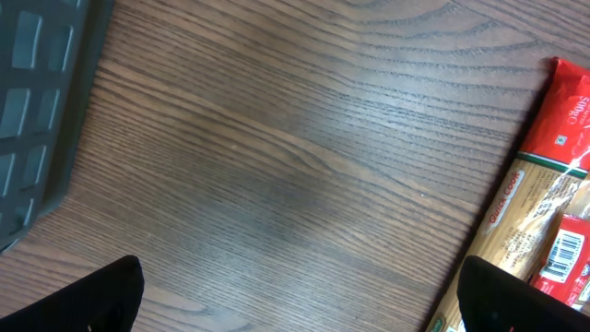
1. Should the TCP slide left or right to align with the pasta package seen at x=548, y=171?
right
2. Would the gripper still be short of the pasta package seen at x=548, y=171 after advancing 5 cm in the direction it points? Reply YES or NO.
YES
